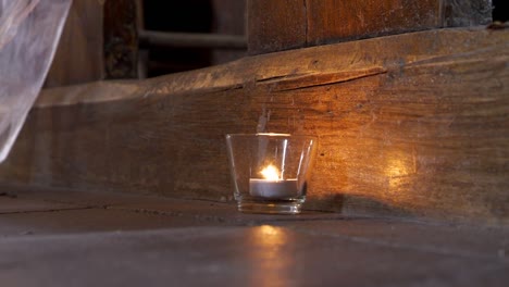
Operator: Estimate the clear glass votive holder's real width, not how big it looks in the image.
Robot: 0.063 meters
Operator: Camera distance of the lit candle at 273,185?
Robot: 0.968 meters
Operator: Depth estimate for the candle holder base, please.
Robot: 0.982 meters
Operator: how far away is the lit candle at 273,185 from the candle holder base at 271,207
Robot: 0.023 meters
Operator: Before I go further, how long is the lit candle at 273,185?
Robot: 0.039 meters
